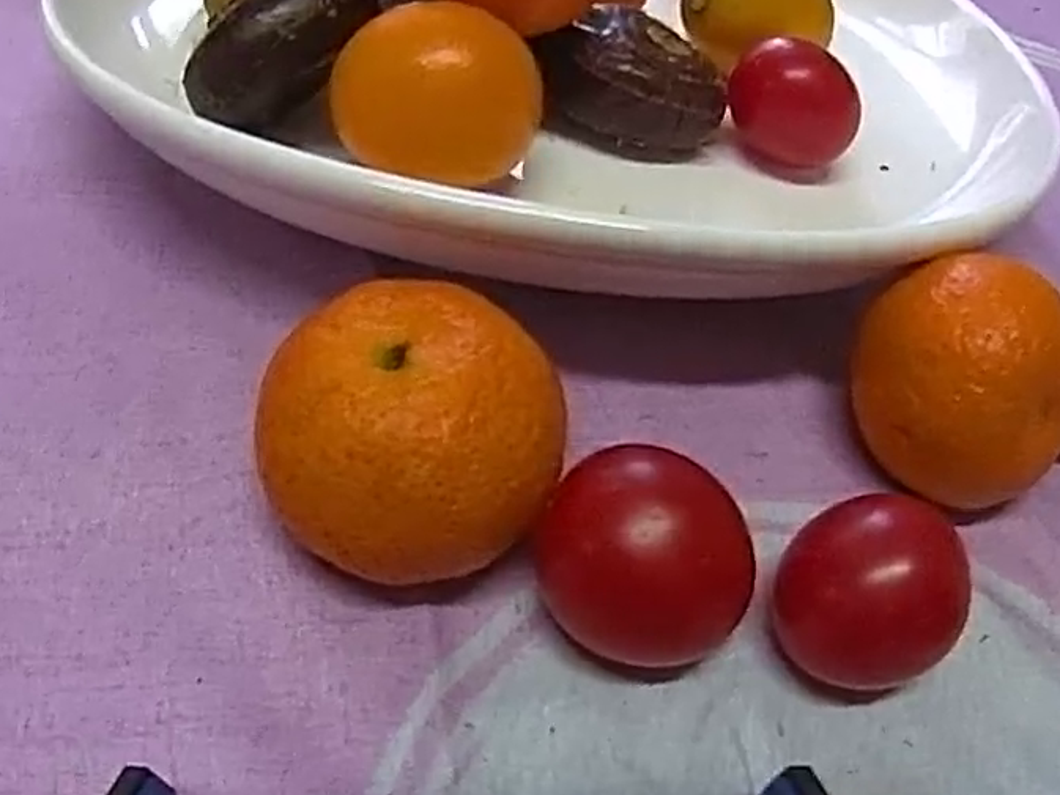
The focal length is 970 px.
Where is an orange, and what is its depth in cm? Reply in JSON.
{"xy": [411, 430], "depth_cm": 12.1}
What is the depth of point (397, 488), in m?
0.12
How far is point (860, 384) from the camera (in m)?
0.15
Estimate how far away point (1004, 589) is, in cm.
15.2
